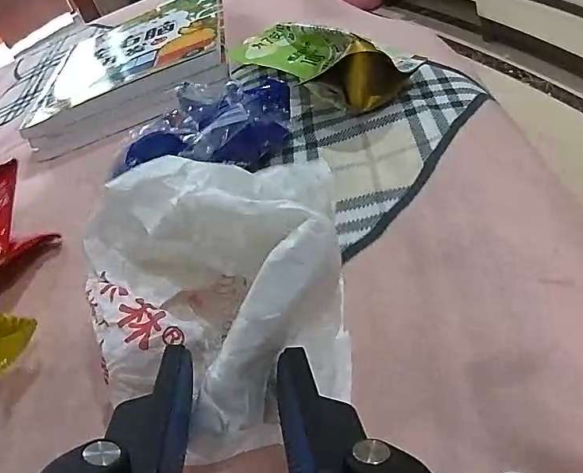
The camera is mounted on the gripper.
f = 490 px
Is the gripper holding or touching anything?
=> The gripper's fingers are at a crumpled white bag with red writing, but it isn't clear whether they have a grip on it.
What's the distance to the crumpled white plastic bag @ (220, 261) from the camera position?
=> approx. 139 millimeters
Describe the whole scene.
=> Several items are spread over a pink cloth with a plaid section, including a white bag with red writing, a crumpled blue and clear wrapper, and an open green packet with a gold inside. A thick book with a colorful cover lies toward the back, and parts of red and yellow items show at the left edge. Two dark gripper fingers reach in from the bottom.
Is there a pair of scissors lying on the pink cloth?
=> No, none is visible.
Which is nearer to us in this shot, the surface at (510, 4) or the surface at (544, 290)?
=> the surface at (544, 290)
